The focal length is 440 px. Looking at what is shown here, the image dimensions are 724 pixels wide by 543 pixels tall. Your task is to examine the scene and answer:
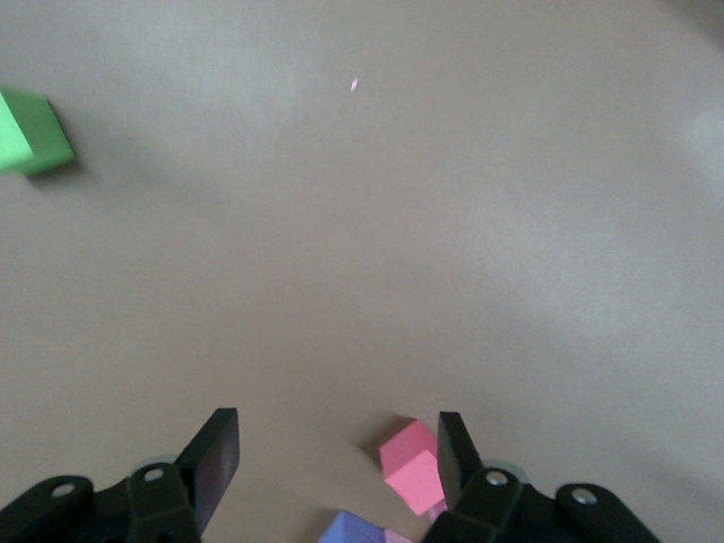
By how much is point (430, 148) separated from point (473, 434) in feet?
1.10

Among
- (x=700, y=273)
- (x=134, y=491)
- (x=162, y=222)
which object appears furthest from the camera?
(x=700, y=273)

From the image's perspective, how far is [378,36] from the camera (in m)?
0.42

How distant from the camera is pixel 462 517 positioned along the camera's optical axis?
0.295 feet

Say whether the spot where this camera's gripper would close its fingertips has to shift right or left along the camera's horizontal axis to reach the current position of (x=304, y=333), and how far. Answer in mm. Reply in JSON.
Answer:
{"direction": "left", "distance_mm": 57}

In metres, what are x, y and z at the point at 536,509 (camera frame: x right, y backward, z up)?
(0.042, -0.106, -0.057)

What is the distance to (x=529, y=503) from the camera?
0.11 m

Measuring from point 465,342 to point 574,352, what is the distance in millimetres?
129

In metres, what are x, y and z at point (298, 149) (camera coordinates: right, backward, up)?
(-0.068, -0.445, 0.128)

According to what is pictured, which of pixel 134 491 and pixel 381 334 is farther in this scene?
pixel 381 334

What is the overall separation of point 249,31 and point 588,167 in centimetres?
37.0

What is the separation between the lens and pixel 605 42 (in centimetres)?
43.1

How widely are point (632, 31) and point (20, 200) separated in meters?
0.64

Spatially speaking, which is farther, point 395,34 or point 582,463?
point 582,463

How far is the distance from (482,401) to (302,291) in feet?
0.81

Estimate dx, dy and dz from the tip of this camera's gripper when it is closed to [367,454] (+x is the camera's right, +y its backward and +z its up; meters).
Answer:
(0.012, -0.361, -0.152)

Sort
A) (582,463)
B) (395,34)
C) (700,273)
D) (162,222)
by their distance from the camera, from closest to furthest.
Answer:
1. (395,34)
2. (162,222)
3. (700,273)
4. (582,463)

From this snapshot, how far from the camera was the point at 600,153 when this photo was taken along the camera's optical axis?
0.46m

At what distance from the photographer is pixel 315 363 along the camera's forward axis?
19.58 inches

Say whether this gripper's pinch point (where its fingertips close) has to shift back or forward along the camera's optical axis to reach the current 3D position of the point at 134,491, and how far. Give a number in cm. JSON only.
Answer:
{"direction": "back", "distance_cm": 6.0}

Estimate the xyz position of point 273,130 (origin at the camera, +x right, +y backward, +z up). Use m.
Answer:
(-0.093, -0.439, 0.146)

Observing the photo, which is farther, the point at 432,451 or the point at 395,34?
the point at 432,451

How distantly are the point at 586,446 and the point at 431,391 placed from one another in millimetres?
210

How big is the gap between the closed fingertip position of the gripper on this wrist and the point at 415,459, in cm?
33.1

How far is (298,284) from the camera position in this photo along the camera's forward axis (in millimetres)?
476

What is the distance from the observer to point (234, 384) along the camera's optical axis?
499 mm

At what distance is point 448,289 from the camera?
0.48m
